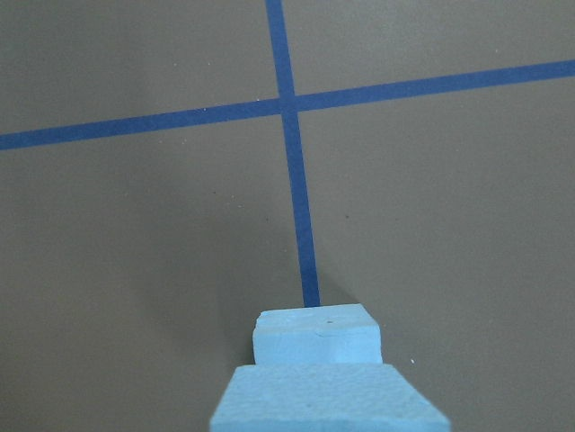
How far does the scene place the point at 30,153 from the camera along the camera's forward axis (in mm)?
261

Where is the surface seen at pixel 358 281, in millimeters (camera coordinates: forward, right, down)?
(255, 44, 39)

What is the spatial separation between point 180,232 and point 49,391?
5.04 inches

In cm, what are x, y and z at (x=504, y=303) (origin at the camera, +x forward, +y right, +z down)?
(25.3, 13.2, 5.2)

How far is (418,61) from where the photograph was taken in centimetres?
25.5

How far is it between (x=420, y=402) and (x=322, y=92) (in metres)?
0.20

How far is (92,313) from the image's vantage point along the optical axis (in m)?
0.26

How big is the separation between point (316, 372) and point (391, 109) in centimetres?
17.8

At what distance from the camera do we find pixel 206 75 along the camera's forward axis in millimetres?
259

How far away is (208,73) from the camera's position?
259mm

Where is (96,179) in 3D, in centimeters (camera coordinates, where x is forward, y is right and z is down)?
(26.0, -11.9, -2.4)

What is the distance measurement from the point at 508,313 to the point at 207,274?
18.5cm

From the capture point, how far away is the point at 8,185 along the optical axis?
0.856 ft

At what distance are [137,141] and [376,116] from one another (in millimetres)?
149

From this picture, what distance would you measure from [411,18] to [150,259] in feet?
0.72

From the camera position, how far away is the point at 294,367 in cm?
13.6

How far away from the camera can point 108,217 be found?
25.9cm

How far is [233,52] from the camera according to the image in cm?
25.8
